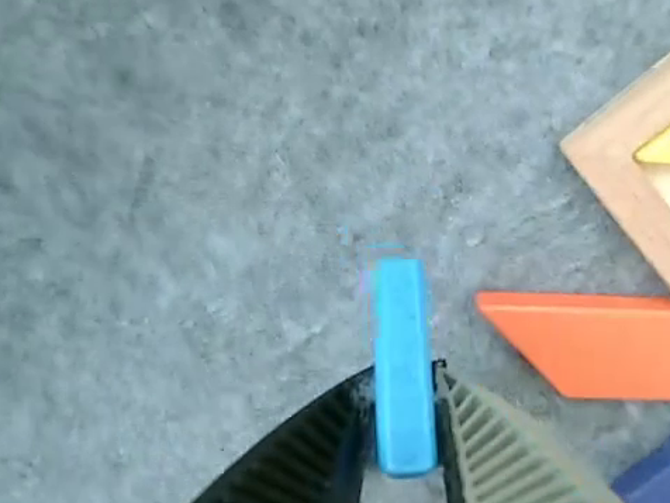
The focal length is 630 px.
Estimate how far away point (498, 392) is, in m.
0.17
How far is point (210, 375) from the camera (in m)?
0.16
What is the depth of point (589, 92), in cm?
13.5
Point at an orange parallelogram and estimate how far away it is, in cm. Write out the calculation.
Pixel: (597, 345)
Endpoints: (614, 397), (617, 296)
Span in pixels = √((617 - 614)² + (397 - 296)²) = 101 px
Physical span ≈ 2.6 cm
Distance = focal length × physical span / span in pixels = 630 × 2.6 / 101 = 16.2 cm
